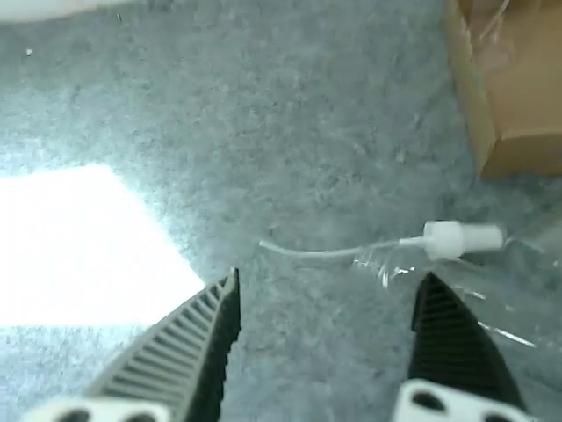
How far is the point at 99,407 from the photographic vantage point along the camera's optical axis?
0.230 feet

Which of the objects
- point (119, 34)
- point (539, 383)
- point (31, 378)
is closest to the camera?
point (539, 383)

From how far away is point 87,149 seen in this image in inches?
13.18

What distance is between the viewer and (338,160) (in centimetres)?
27.6

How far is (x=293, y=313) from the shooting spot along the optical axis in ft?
0.82

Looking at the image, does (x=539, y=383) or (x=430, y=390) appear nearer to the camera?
(x=430, y=390)

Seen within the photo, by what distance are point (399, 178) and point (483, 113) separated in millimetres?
60

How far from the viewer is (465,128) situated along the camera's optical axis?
0.855ft

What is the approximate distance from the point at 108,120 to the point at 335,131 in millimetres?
195

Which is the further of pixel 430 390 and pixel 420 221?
pixel 420 221

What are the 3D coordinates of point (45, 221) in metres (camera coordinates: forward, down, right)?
(0.322, 0.005, -0.190)

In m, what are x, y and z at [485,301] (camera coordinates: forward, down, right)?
(0.228, 0.050, 0.117)

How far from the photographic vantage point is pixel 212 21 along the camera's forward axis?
346mm

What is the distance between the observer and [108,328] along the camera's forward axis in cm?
28.0

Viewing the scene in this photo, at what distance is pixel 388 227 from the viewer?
252 mm

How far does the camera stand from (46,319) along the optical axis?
0.968 feet

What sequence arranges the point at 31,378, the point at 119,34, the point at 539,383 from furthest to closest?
the point at 119,34
the point at 31,378
the point at 539,383

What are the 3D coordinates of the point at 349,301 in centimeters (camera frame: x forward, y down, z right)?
(24.4, 5.4, 4.3)

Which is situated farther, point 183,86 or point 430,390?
point 183,86

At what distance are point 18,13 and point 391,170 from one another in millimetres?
429

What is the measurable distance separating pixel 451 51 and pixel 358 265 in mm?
161

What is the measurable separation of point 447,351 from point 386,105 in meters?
0.22

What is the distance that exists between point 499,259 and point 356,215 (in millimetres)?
86
